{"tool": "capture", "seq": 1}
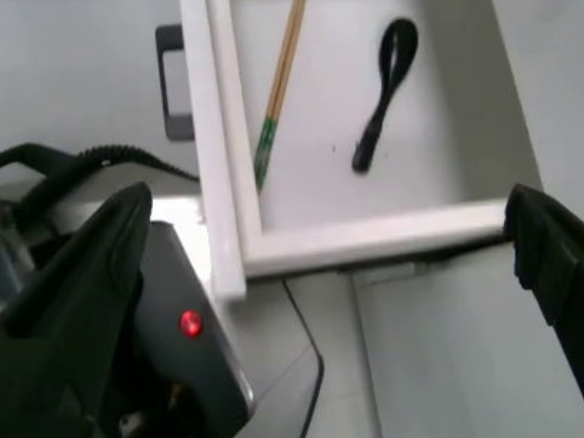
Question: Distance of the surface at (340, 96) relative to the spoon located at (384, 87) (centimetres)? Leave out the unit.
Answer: 4.3

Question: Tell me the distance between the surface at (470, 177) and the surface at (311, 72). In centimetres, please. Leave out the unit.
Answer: 18.3

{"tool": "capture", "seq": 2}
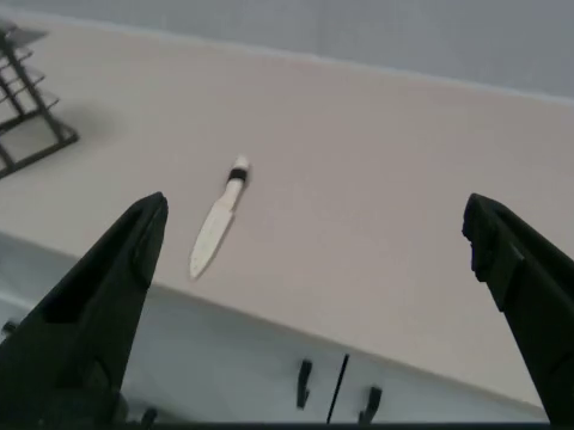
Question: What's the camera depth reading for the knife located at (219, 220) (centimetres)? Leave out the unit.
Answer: 43.7

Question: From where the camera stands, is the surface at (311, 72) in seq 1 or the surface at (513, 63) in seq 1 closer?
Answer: surface at (513, 63) in seq 1

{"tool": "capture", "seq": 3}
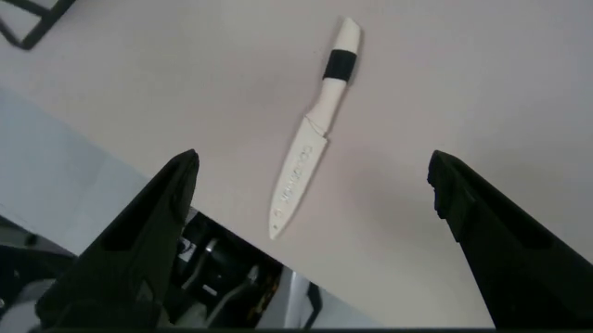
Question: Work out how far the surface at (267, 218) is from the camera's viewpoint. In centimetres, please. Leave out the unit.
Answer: 26.2

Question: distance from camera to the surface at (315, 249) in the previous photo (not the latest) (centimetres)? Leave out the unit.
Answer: 41.8

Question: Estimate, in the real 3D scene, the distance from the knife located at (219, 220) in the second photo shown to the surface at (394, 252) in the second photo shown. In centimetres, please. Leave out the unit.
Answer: 19.3

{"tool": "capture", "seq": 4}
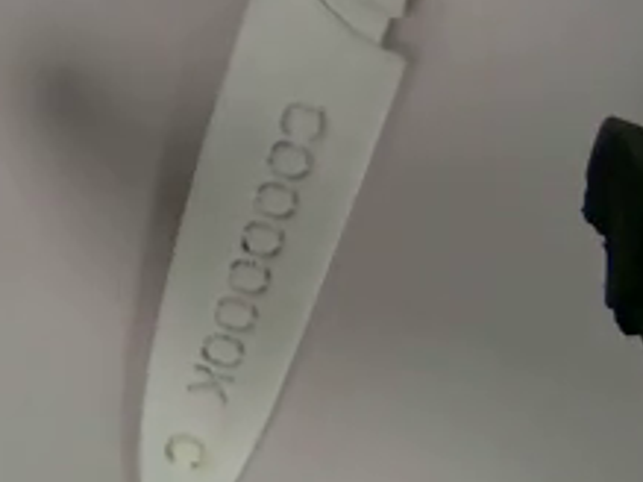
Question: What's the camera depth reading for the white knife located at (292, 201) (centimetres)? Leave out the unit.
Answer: 15.5

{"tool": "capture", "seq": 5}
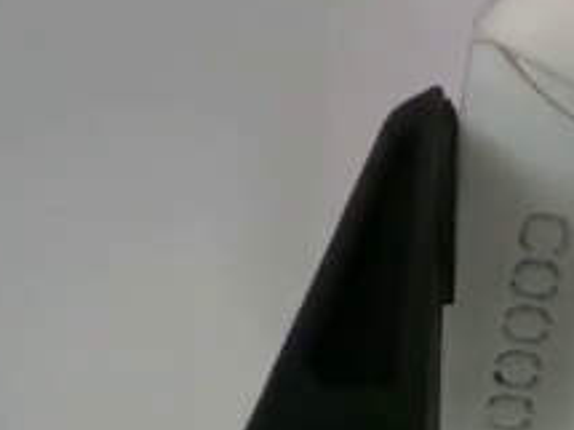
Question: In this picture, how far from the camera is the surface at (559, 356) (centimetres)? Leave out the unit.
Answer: 12.0

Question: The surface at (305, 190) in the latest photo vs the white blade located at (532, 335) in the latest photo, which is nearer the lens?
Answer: white blade located at (532, 335) in the latest photo

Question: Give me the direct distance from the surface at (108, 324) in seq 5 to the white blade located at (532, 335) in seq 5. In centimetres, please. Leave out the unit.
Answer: 11.7

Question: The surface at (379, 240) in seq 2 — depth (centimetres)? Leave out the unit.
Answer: 42.5

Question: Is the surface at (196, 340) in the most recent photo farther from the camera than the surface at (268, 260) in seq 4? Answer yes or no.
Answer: Yes

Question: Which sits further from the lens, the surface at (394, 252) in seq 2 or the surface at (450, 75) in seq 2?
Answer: surface at (450, 75) in seq 2

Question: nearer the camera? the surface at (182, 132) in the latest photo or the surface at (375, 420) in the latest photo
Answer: surface at (375, 420) in the latest photo

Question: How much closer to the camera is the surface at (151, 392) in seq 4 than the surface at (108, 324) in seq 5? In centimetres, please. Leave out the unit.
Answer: 4.2

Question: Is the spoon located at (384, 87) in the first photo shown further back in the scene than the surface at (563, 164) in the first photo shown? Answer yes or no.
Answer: Yes

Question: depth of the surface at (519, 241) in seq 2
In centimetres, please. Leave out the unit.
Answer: 9.9

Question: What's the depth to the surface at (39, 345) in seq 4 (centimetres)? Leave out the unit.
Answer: 17.5

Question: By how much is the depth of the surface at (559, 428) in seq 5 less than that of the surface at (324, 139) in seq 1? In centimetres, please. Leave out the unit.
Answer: 31.9

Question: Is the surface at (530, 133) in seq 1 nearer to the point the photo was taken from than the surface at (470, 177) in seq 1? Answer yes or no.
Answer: Yes

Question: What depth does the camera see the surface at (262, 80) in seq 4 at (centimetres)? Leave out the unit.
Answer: 14.7

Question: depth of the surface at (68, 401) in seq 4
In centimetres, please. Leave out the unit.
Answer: 17.9

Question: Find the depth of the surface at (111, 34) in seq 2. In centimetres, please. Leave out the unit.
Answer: 74.4

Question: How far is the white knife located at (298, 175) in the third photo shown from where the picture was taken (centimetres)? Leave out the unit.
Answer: 25.3

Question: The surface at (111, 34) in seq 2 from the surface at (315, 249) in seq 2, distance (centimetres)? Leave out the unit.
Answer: 62.0

